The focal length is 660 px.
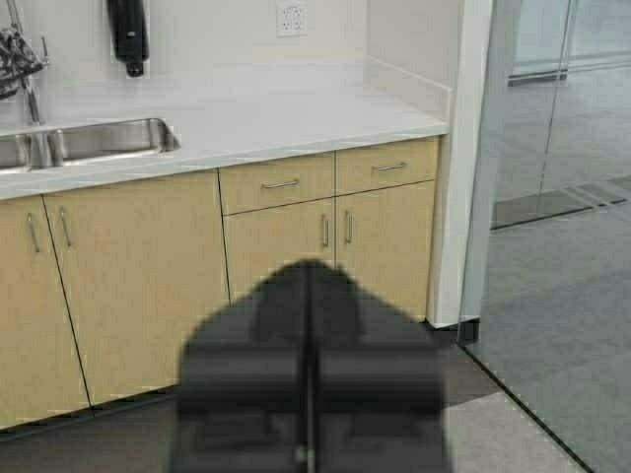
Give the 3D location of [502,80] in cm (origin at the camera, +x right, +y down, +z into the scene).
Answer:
(49.9, -48.0, 177.9)

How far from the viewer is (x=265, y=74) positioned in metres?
2.129

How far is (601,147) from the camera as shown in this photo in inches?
63.83

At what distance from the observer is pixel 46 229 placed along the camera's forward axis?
5.150 feet

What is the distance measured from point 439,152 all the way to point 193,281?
78.4 cm

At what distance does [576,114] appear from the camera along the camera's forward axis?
161.9cm

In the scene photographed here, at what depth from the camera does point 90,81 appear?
194.3 cm

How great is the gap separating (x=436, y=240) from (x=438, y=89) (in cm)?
45.3

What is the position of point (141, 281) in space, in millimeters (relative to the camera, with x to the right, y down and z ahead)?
(-465, 65, 1721)

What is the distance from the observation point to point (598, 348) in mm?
1863

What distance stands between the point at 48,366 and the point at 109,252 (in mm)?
368

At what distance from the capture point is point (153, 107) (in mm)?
2036

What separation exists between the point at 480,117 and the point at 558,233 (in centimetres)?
38.5

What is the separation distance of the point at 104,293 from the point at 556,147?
122.7 centimetres

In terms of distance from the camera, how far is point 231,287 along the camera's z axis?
71.78 inches

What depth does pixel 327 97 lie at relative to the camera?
82.71 inches

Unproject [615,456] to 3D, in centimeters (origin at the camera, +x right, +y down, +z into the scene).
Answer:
(76.6, 51.7, 169.1)

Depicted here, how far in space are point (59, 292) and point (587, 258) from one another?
1.449 metres
